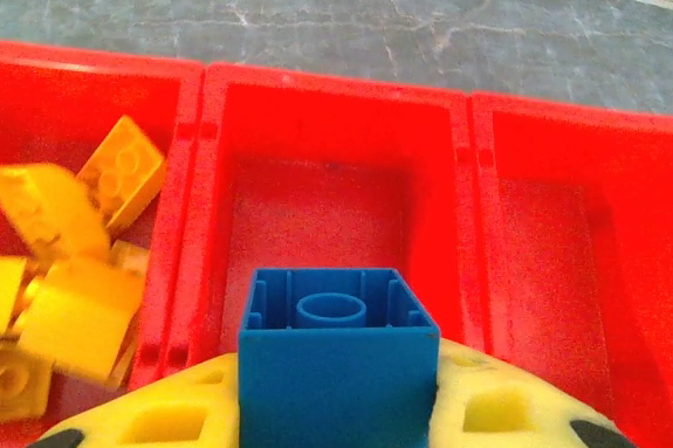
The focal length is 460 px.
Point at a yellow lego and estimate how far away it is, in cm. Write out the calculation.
Pixel: (123, 173)
Opposite edges: (94, 153), (150, 202)
Size in the image = √((150 - 94)² + (202 - 153)²) = 74 px
Actual size ≈ 3.7 cm
Depth = focal length × actual size / size in the image = 460 × 3.7 / 74 = 23.0 cm
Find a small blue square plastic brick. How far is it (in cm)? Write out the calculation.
Pixel: (340, 345)
Opposite edges: (239, 374), (435, 374)
Size in the image = 435 - 239 = 196 px
Actual size ≈ 3.2 cm
Depth = focal length × actual size / size in the image = 460 × 3.2 / 196 = 7.5 cm
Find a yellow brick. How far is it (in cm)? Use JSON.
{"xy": [42, 199], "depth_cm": 19.5}
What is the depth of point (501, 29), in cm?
33.5
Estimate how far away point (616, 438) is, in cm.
5.8
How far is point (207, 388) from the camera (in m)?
0.073
